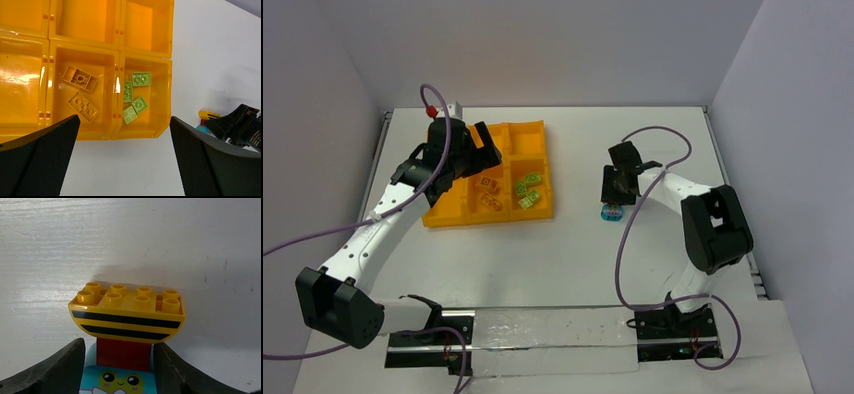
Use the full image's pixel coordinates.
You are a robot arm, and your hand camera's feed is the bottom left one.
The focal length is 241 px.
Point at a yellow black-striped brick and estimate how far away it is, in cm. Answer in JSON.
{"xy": [128, 313], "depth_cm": 12.5}
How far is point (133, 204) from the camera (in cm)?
13.4
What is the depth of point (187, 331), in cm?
16.0
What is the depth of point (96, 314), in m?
0.13
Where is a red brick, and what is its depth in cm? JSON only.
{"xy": [123, 353], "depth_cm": 14.1}
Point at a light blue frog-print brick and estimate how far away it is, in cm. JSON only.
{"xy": [119, 393], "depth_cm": 14.6}
